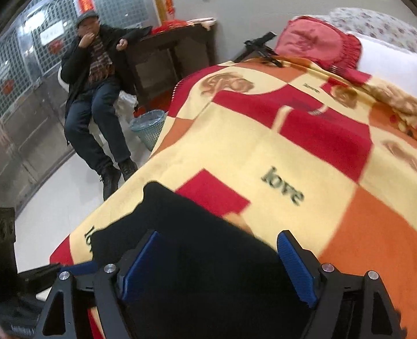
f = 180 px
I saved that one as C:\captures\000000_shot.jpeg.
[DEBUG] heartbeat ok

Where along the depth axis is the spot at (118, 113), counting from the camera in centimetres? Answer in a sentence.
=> The estimated depth of the spot at (118, 113) from the camera is 109.1 centimeters.
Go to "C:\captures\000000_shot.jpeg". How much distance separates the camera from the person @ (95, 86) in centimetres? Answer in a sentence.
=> From where the picture was taken, the person @ (95, 86) is about 90.5 centimeters away.
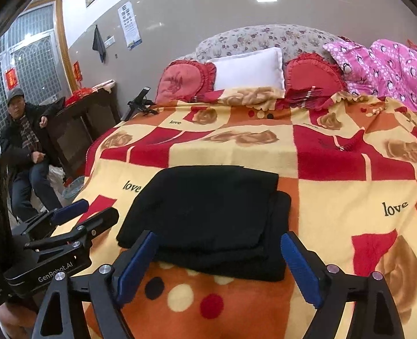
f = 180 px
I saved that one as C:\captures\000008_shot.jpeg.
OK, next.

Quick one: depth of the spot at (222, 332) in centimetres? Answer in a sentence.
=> The scene depth at the spot at (222, 332) is 12.3 centimeters.
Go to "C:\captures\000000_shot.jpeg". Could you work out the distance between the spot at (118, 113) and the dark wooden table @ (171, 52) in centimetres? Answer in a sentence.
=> A string stretched from the spot at (118, 113) to the dark wooden table @ (171, 52) would measure 136.5 centimeters.
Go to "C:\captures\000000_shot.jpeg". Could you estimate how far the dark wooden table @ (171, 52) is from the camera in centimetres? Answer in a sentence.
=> The distance from the camera to the dark wooden table @ (171, 52) comes out to 187.6 centimeters.
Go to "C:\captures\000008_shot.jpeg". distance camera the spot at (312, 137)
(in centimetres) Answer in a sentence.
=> The scene depth at the spot at (312, 137) is 38.4 centimeters.
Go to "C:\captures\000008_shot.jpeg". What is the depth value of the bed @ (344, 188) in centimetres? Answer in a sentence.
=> From the lens, the bed @ (344, 188) is about 21.8 centimeters away.
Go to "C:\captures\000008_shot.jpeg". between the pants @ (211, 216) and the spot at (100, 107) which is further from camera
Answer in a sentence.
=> Between the pants @ (211, 216) and the spot at (100, 107), the more distant from the lens is the spot at (100, 107).
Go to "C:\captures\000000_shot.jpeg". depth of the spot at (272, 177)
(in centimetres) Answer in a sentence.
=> Seen from the camera, the spot at (272, 177) lies at a depth of 19.6 centimeters.
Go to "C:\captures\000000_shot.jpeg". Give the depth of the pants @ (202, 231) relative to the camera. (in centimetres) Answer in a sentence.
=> The scene depth at the pants @ (202, 231) is 14.8 centimeters.
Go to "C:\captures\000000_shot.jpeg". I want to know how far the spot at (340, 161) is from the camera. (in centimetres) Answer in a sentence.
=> The picture puts the spot at (340, 161) at a depth of 16.1 centimeters.
